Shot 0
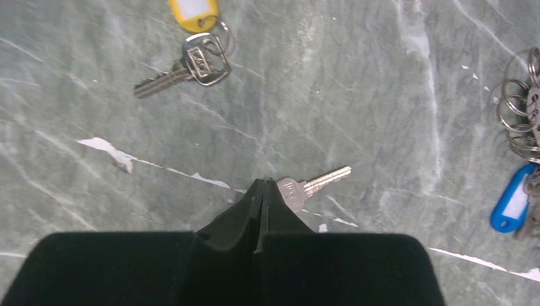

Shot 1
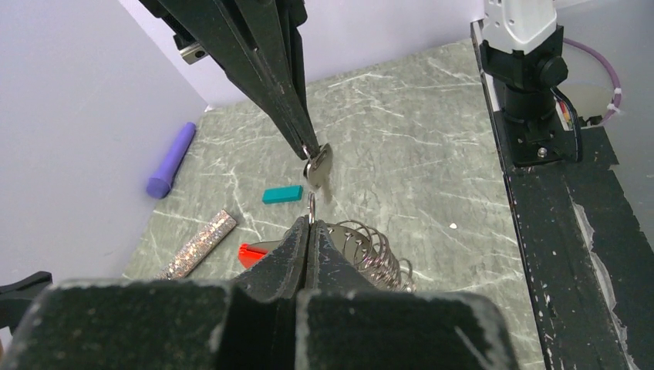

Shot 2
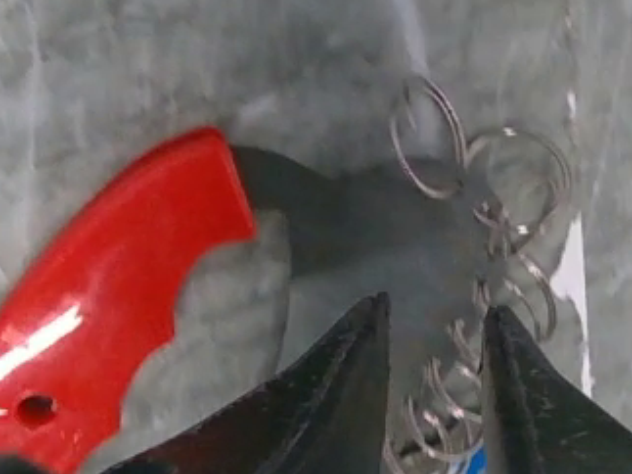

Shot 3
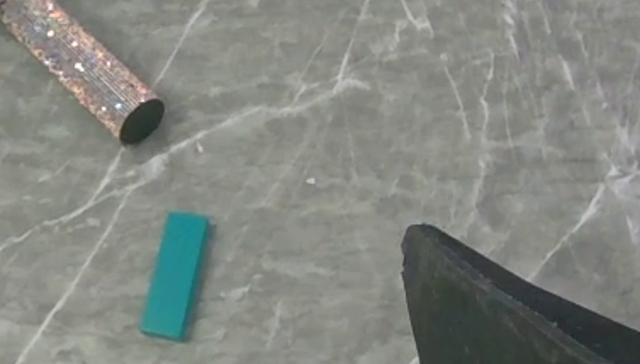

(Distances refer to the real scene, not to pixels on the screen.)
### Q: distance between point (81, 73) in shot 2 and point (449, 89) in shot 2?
Somewhere around 2.7 inches.

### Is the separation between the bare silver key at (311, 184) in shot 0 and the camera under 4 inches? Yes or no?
No

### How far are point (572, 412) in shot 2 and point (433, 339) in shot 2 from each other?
My estimate is 3.6 inches.

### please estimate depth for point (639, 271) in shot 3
I'd say 17.5 inches.

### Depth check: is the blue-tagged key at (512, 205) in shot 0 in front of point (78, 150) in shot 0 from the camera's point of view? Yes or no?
No

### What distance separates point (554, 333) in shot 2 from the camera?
Looks like 7.9 inches.

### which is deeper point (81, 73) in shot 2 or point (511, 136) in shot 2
Point (511, 136) in shot 2 is deeper.

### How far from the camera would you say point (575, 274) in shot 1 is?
Roughly 14.2 inches from the viewpoint.

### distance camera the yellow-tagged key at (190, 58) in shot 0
The depth is 5.6 inches.

